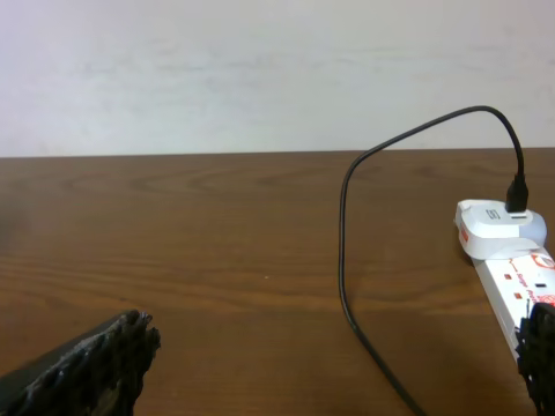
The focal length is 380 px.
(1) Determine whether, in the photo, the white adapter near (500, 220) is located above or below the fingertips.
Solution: above
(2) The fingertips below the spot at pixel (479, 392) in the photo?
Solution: no
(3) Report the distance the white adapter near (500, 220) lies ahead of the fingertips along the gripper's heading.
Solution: 0.221 m
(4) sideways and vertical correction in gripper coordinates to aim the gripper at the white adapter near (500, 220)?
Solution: 0.148 m to the right, then 0.075 m down
